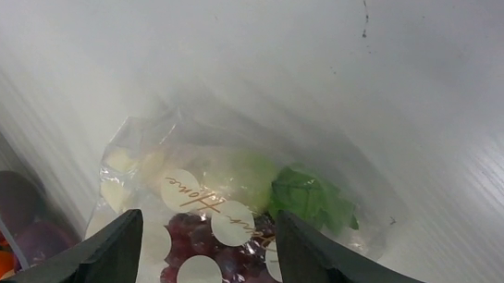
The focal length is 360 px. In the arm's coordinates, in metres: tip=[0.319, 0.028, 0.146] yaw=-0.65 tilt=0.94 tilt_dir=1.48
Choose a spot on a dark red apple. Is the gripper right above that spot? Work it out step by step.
Dark red apple: at (14, 196)
Going straight down, the gripper lands at: (298, 188)
Error right in the image ≈ -0.349 m
Error up in the image ≈ -0.039 m
Image right, in the arm's axes = (cos(yaw), sin(yaw)) = (cos(-0.65), sin(-0.65)) = (0.796, -0.605)
Image up, in the arm's axes = (-sin(yaw), cos(yaw)) = (0.605, 0.796)
Move = error right × image right + error up × image up = -0.349 × (0.796, -0.605) + (-0.039) × (0.605, 0.796) = (-0.301, 0.180) m
Target = tip + move = (0.319, 0.028) + (-0.301, 0.180) = (0.018, 0.208) m
Distance to move = √((-0.301)² + 0.180²) = 0.351 m
Lined up (within 0.02 m)? 0.351 ≥ 0.02, so no
